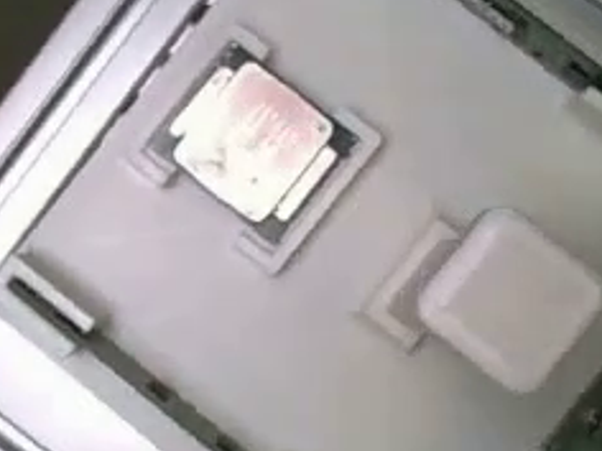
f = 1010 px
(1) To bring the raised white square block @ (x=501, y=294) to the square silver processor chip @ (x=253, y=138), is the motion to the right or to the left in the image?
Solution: Left.
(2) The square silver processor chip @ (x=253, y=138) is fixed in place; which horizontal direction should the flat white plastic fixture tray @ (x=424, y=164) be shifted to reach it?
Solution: Left.
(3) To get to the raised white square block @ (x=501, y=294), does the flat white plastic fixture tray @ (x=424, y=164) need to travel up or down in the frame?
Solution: Down.
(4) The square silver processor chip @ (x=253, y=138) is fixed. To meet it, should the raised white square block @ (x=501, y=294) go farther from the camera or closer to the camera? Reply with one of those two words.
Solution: Farther.
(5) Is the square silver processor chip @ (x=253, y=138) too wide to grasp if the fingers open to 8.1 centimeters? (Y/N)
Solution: N.
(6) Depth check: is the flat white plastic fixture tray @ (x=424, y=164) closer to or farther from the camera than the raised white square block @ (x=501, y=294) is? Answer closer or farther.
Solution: Farther.
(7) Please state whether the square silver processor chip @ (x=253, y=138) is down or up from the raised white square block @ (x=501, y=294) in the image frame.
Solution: Up.
